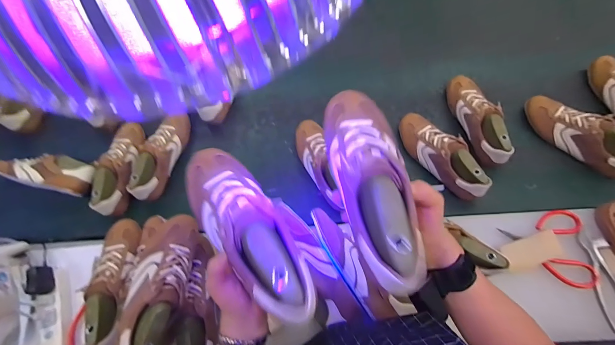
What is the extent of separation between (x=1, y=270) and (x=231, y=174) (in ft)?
2.006

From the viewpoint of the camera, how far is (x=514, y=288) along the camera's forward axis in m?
0.620

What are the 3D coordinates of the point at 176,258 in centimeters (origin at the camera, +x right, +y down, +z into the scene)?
(-24.3, 16.0, 52.5)

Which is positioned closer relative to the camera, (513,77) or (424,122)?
(424,122)

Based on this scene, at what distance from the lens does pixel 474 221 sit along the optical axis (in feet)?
2.079

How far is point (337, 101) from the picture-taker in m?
0.384

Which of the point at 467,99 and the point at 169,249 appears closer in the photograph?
the point at 169,249

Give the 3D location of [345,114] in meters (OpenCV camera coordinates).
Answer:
(0.050, -0.076, 0.370)

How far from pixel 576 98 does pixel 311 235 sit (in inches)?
33.54

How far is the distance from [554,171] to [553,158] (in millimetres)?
32

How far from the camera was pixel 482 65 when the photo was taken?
91.1 cm

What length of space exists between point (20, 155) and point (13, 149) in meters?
0.025

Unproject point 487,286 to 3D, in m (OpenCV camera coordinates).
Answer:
(0.229, 0.145, 0.360)

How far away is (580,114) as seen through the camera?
68.1 centimetres

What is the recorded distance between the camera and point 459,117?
2.489 ft

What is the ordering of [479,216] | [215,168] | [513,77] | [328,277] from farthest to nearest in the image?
[513,77]
[479,216]
[328,277]
[215,168]

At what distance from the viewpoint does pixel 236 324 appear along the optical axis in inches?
13.67

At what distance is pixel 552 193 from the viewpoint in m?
0.693

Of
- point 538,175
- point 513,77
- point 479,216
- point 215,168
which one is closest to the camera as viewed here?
point 215,168

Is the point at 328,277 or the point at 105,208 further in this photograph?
the point at 105,208

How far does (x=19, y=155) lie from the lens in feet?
2.830

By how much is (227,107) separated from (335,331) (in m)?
0.638

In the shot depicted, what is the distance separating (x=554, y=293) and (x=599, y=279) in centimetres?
8.1
